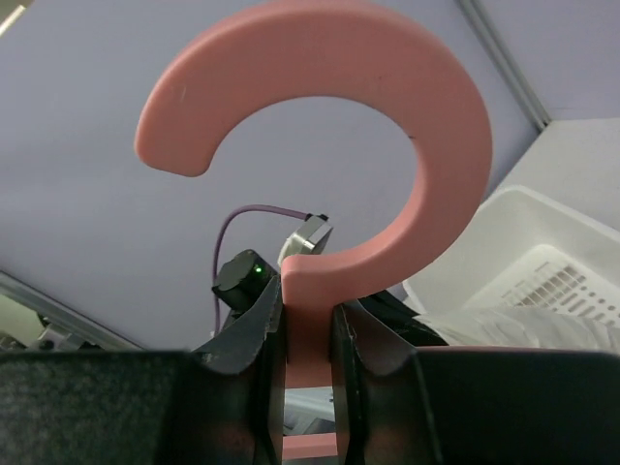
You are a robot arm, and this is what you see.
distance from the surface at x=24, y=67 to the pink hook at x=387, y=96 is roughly 78 cm
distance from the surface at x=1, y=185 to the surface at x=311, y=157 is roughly 56 cm
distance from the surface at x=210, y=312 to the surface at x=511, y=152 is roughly 85 cm
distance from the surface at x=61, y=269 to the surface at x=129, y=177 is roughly 22 cm
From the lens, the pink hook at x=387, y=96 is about 7 cm away.
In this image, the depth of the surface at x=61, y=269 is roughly 72 cm.
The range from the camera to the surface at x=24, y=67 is 62 cm.
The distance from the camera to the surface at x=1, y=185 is 65 cm.
